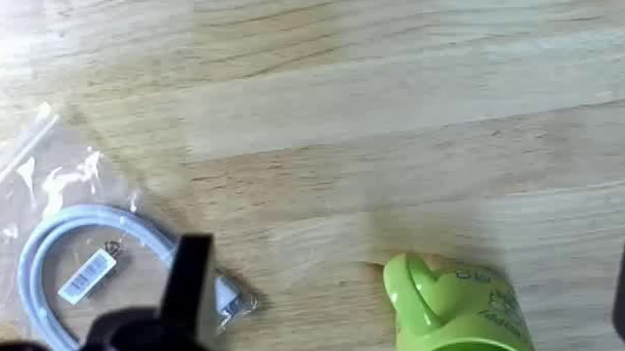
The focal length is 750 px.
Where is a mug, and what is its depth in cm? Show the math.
Pixel: (466, 331)
Edge pixels: (394, 346), (529, 333)
Apparent span = √((529 − 394)² + (346 − 333)²) = 136 px
Physical span ≈ 7.8 cm
Depth = focal length × physical span ÷ apparent span = 750 × 7.8 ÷ 136 = 43.0 cm
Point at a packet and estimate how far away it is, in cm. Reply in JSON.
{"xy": [61, 233], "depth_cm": 52.4}
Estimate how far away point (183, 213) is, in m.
0.519
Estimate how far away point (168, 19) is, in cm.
47.6
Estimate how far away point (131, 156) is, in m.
0.509
